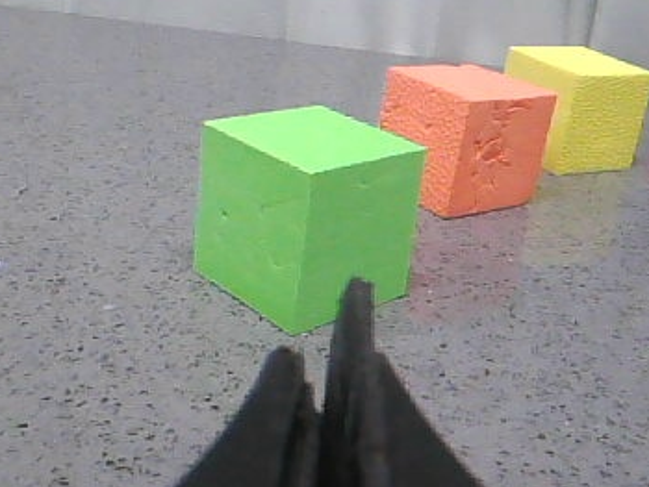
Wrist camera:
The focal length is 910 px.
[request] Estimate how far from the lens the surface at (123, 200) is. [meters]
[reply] About 0.413 m.
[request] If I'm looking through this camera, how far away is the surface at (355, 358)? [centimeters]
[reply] About 10.9 cm.
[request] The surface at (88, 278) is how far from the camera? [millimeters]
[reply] About 342 mm.
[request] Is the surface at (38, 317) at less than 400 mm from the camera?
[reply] Yes.
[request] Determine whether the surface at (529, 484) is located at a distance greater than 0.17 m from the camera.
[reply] Yes.
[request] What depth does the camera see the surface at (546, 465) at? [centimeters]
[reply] About 27.1 cm.
